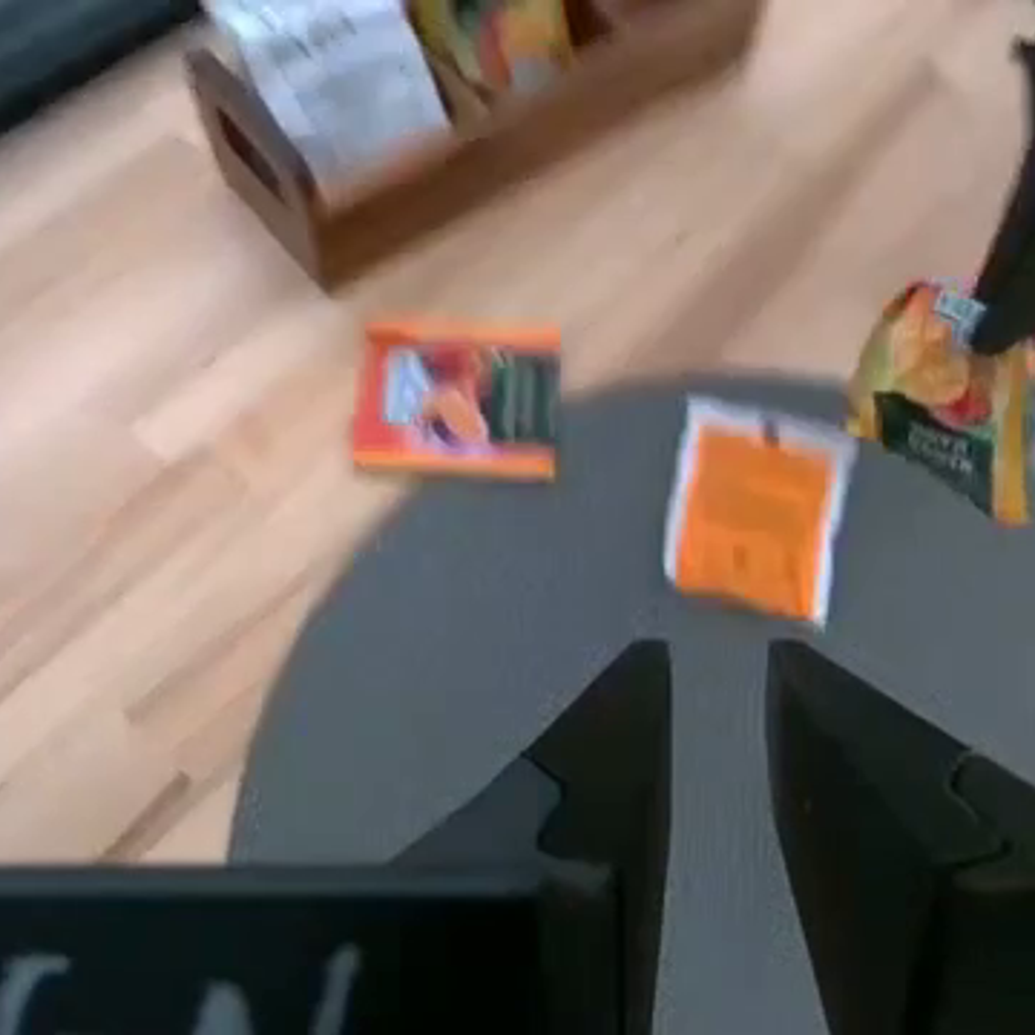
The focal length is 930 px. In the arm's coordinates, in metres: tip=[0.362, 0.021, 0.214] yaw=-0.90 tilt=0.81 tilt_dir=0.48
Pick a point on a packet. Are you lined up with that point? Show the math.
Packet: pixel (766, 464)
Where the gripper would land if lowered straight down: (539, 868)
Gap right in the picture ≈ 0.080 m
Gap up in the picture ≈ 0.151 m
Picture right, in the arm's axes = (cos(yaw), sin(yaw)) = (cos(-0.90), sin(-0.90)) = (0.622, -0.783)
Picture up, in the arm's axes = (-sin(yaw), cos(yaw)) = (0.783, 0.622)
Move = gap right × picture right + gap up × picture up = 0.080 × (0.622, -0.783) + 0.151 × (0.783, 0.622) = (0.168, 0.031) m
New position = tip + move = (0.362, 0.021) + (0.168, 0.031) = (0.530, 0.052) m
Length of the move = √(0.168² + 0.031²) = 0.171 m
Lined up (within 0.02 m)? 0.171 ≥ 0.02, so no
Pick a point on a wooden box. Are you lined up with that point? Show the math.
Wooden box: pixel (659, 44)
Where the gripper would land if lowered straight down: (539, 868)
Gap right in the picture ≈ 0.029 m
Gap up in the picture ≈ 0.328 m
Picture right, in the arm's axes = (cos(yaw), sin(yaw)) = (cos(-0.90), sin(-0.90)) = (0.622, -0.783)
Picture up, in the arm's axes = (-sin(yaw), cos(yaw)) = (0.783, 0.622)
Move = gap right × picture right + gap up × picture up = 0.029 × (0.622, -0.783) + 0.328 × (0.783, 0.622) = (0.275, 0.181) m
New position = tip + move = (0.362, 0.021) + (0.275, 0.181) = (0.637, 0.202) m
Length of the move = √(0.275² + 0.181²) = 0.329 m
Lined up (within 0.02 m)? 0.329 ≥ 0.02, so no
